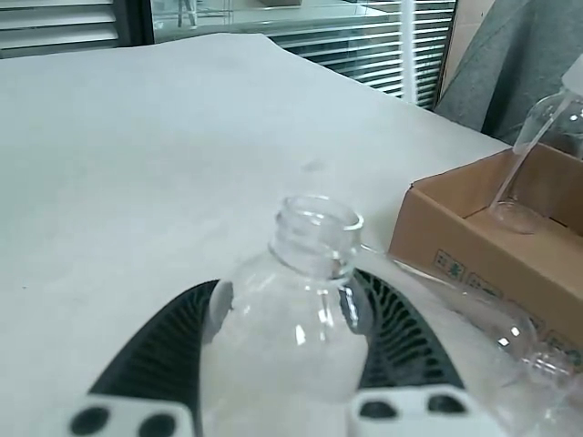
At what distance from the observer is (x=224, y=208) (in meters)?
0.329

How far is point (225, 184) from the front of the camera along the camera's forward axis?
35.6 centimetres

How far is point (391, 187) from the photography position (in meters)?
0.377

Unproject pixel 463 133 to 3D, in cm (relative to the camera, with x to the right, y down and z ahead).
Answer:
(19.1, -10.0, 48.2)

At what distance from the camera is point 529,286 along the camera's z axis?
0.211 meters

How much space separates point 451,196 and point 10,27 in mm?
705

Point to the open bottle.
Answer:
(301, 337)

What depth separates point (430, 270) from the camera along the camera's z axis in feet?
0.859

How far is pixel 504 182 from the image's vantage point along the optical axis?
1.128ft

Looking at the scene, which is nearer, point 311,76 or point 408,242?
point 408,242

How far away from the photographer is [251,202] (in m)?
0.339

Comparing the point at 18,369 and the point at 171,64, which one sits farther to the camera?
the point at 171,64

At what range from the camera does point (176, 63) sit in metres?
0.573

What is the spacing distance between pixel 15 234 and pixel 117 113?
0.203 metres

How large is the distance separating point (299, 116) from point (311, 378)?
13.86 inches

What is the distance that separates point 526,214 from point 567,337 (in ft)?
0.510

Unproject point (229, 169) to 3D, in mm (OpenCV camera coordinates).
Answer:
(-64, -45, 375)

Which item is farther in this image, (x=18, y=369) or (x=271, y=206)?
(x=271, y=206)
